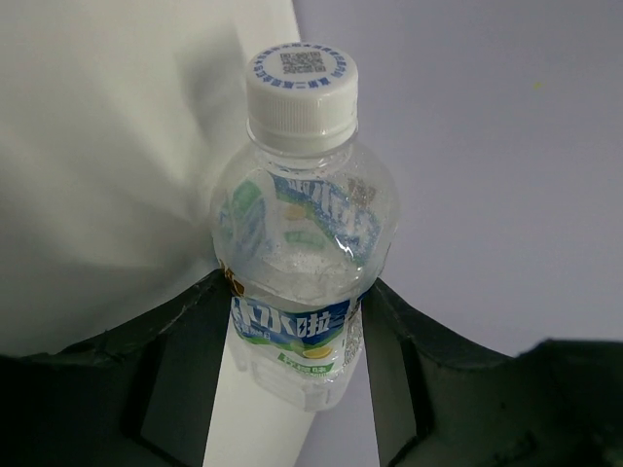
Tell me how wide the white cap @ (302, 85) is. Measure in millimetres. About 27 mm, judging by the image.
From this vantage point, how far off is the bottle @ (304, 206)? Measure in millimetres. It's 108 mm away.
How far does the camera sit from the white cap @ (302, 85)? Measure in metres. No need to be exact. I'd estimate 0.09 m.
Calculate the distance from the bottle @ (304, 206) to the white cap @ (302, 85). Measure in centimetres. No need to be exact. Roughly 3 cm.
